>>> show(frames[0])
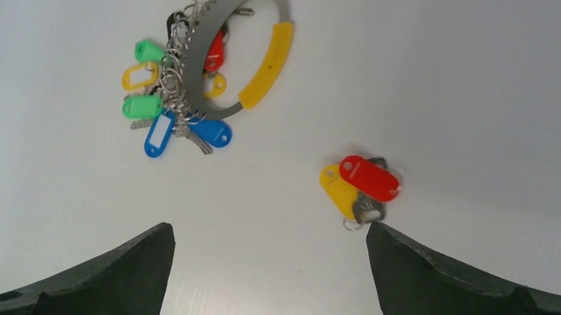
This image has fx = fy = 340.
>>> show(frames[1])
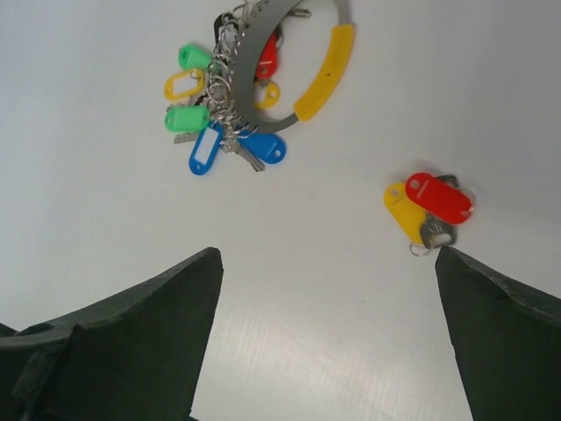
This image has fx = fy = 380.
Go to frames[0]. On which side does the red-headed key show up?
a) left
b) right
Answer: b)
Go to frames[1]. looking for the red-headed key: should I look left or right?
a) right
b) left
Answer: a)
